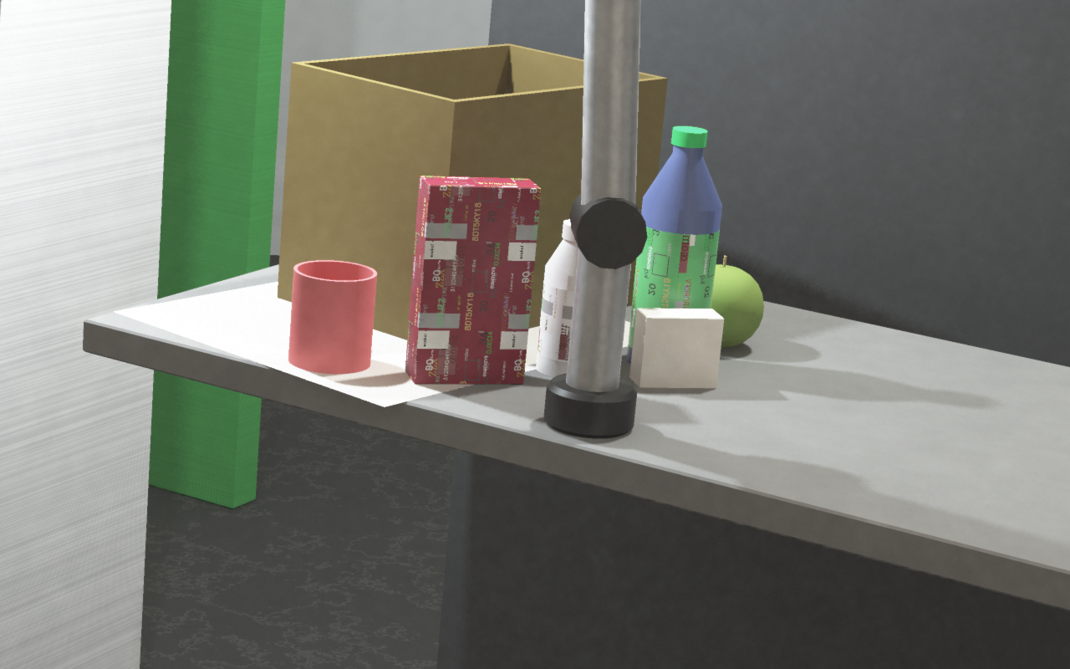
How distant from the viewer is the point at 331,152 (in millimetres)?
2155

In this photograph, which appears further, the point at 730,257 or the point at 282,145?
the point at 282,145

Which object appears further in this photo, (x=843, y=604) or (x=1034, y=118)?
(x=843, y=604)

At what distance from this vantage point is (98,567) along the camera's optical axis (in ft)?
9.115

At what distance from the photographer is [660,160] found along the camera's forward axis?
101.20 inches

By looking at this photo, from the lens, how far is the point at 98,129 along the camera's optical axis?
2.614 meters

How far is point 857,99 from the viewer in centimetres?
244.8

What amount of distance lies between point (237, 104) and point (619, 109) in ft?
5.761

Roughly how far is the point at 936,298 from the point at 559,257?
1.845 ft

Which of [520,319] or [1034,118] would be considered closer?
[520,319]

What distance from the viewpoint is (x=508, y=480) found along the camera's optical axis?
2.743 m

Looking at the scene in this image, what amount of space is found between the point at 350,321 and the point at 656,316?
25.9 cm

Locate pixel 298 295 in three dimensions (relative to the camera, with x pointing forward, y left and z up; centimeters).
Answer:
(200.5, 19.8, 3.2)

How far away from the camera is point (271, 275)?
7.569 ft

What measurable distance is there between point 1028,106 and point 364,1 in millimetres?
2931

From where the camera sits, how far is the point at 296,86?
217.1cm

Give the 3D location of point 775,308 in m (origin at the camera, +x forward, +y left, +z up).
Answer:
(2.357, -0.235, 0.026)

